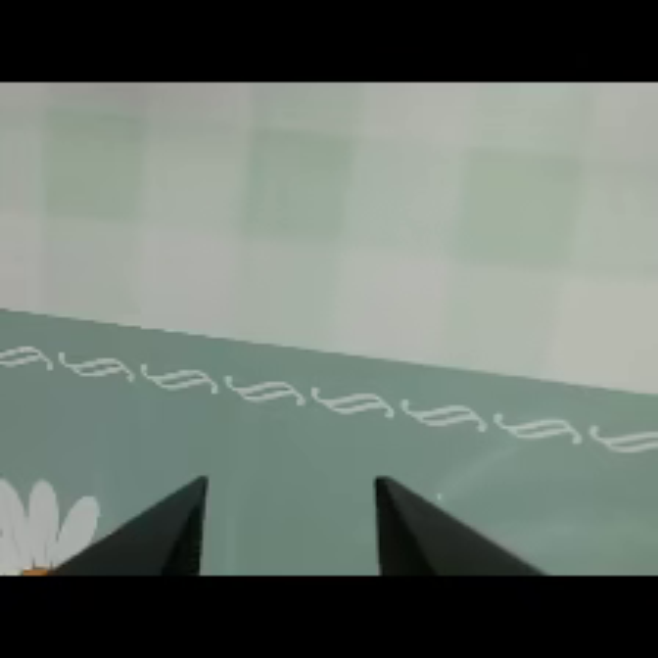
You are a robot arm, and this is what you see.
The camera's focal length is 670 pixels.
Of the pair the point at (518, 227) and the point at (30, 533), the one farther out is the point at (30, 533).
The real-world distance between the point at (212, 527) and the point at (321, 541) is approximately 4.8 cm.
Checking the point at (212, 527) against the point at (315, 180), the one with less depth is the point at (315, 180).
Going straight from the point at (39, 204) to the point at (30, 533) covers 14.6 cm.
